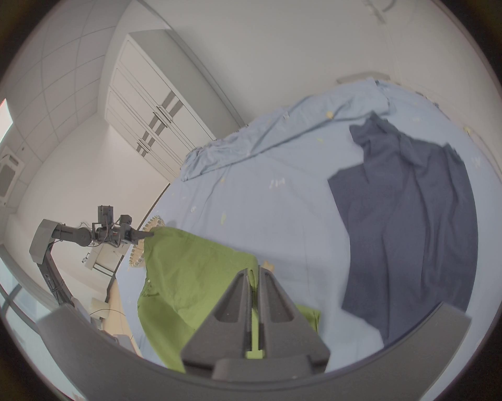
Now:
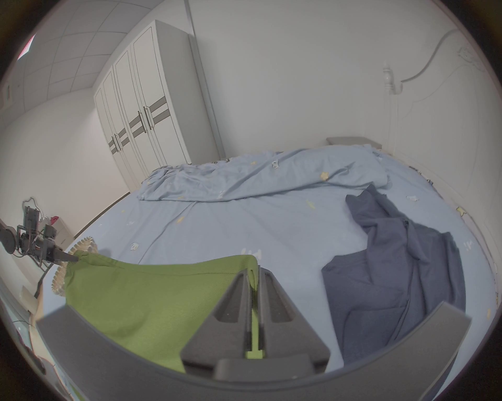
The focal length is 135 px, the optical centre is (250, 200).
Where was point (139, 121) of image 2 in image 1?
[157, 120]
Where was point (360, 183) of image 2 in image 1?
[362, 114]
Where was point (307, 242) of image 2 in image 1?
[317, 165]
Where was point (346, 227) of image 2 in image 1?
[348, 149]
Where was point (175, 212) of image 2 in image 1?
[217, 176]
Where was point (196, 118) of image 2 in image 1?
[206, 99]
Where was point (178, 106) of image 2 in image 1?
[187, 94]
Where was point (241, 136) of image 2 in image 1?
[254, 100]
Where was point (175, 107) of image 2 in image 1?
[185, 96]
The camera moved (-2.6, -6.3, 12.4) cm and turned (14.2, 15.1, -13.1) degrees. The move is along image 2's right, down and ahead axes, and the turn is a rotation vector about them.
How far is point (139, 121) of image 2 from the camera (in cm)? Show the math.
In image 1: (157, 120)
Lens distortion: too large to triangulate
Estimated depth: about 101.4 cm
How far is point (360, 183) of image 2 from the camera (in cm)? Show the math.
In image 1: (362, 114)
Lens distortion: too large to triangulate
Estimated depth: about 37.0 cm
